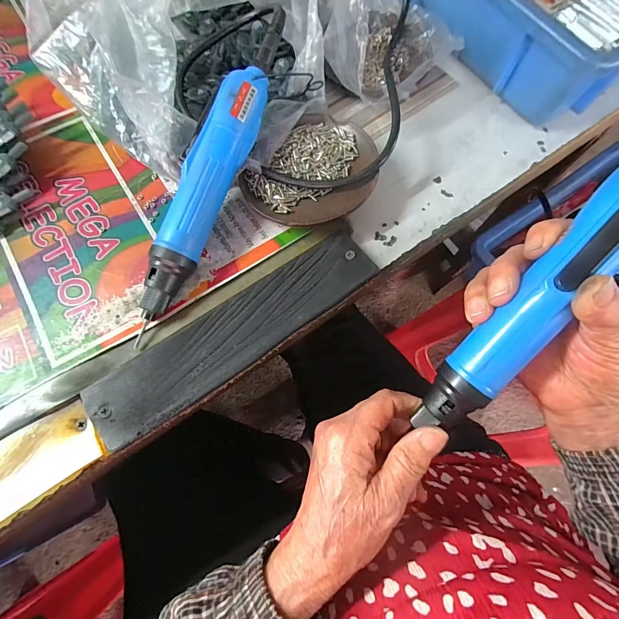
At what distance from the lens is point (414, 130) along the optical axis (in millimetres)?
328

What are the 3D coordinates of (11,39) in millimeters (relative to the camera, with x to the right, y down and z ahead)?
(-308, -279, 349)

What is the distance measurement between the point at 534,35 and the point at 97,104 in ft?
1.234

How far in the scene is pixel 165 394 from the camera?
0.761ft

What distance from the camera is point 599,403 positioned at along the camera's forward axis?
8.04 inches

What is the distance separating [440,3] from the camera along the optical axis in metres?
0.339

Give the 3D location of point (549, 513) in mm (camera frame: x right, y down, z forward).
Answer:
(223, 190, 314)

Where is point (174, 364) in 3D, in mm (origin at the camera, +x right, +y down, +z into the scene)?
(-95, 39, 238)

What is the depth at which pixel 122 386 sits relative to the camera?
23.3 cm

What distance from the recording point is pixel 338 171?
0.941 feet

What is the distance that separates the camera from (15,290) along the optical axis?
0.261m

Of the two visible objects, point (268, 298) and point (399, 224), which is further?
point (399, 224)

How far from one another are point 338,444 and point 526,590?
12.2 cm

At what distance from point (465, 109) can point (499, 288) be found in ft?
0.809

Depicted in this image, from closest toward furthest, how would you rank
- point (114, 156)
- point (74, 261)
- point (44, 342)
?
point (44, 342) < point (74, 261) < point (114, 156)

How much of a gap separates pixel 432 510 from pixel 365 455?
4.85 inches

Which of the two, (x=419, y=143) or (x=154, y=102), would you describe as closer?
(x=154, y=102)

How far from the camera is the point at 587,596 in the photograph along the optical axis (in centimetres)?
17.7

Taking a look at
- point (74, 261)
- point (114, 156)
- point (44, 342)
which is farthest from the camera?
point (114, 156)

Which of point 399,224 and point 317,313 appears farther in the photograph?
point 399,224

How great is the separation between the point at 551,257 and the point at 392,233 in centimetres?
12.8

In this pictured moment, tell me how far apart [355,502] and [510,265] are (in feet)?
0.527

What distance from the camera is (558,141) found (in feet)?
1.081
